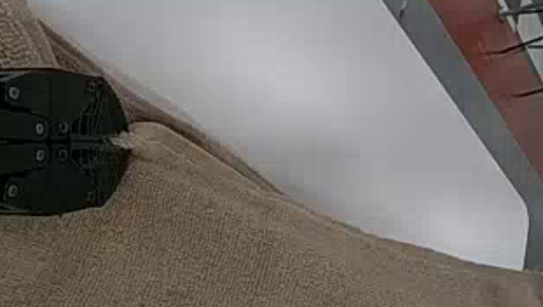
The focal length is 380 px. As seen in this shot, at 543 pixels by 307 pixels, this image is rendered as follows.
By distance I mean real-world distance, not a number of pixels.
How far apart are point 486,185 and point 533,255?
10.613ft

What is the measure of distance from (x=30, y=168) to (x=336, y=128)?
0.266 metres

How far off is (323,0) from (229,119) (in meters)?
0.161

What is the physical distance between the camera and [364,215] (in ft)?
1.271

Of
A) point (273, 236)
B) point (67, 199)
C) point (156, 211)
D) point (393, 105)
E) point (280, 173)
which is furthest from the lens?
point (393, 105)

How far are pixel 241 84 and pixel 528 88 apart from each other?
3.785m

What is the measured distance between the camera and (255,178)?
0.988 ft

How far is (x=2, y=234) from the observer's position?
19.1cm

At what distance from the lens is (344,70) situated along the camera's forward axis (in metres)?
0.374

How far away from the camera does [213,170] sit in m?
0.261

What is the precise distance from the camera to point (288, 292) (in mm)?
268

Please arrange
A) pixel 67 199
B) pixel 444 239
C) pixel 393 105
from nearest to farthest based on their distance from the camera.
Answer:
1. pixel 67 199
2. pixel 393 105
3. pixel 444 239

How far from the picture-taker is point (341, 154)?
1.207 ft

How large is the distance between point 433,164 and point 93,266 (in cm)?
40.7

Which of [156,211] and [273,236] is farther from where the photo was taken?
[273,236]

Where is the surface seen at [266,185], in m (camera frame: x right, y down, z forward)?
(-0.005, 0.026, 0.308)

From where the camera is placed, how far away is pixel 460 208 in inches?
20.40

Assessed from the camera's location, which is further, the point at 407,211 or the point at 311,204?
the point at 407,211

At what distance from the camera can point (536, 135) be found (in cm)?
336.7

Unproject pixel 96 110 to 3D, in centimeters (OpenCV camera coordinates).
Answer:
(-9.2, -2.3, 19.4)

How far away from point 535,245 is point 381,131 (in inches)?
138.60

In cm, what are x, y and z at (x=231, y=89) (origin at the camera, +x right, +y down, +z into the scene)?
(-3.1, -4.9, 28.8)

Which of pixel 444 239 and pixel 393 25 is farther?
pixel 444 239
